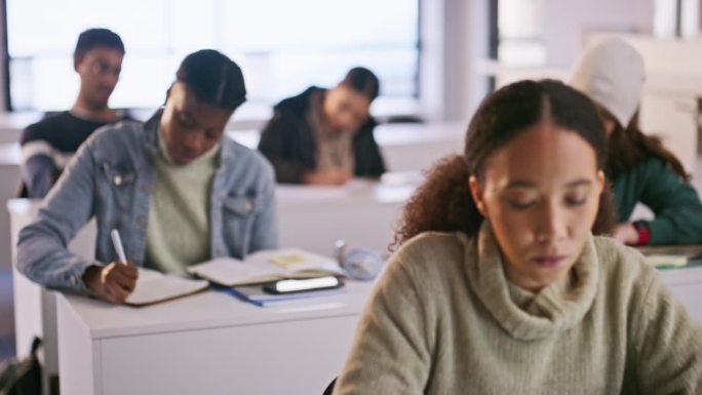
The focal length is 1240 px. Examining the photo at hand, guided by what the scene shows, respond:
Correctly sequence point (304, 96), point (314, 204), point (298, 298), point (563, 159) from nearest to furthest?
point (563, 159), point (298, 298), point (314, 204), point (304, 96)

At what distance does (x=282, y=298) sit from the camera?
279cm

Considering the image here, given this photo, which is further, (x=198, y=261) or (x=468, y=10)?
(x=468, y=10)

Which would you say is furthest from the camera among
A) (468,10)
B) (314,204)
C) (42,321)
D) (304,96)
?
(468,10)

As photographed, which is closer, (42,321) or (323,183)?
(42,321)

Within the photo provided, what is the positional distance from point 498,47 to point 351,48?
3.14 feet

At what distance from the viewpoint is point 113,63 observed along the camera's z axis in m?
3.80

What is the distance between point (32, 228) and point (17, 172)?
302 cm

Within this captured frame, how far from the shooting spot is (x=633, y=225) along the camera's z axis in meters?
3.14

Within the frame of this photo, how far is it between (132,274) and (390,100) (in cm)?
590

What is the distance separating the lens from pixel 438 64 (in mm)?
8312

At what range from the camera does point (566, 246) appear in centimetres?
158

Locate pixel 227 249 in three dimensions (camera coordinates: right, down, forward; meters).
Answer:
(-0.31, 0.13, 3.09)

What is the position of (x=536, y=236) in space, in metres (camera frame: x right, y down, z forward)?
(0.23, 0.05, 1.57)

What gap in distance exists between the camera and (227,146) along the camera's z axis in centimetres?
308

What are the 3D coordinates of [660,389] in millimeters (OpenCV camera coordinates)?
(422, 262, 1693)

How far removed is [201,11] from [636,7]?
8.68 ft

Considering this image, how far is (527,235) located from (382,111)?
678 centimetres

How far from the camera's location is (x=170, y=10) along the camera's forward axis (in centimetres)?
751

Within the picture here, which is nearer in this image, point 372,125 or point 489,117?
point 489,117

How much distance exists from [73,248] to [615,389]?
210 cm

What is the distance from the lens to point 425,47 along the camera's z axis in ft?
27.6

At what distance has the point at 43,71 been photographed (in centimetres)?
746
